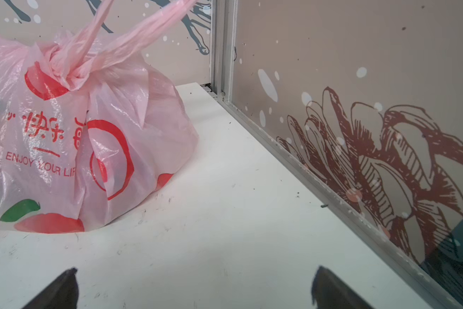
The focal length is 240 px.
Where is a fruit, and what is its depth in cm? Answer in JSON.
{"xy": [44, 223], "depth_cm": 19.4}
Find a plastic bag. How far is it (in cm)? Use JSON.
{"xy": [55, 130], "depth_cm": 17.6}
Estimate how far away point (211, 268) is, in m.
0.208
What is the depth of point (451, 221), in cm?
21.6
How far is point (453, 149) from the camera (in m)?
0.200
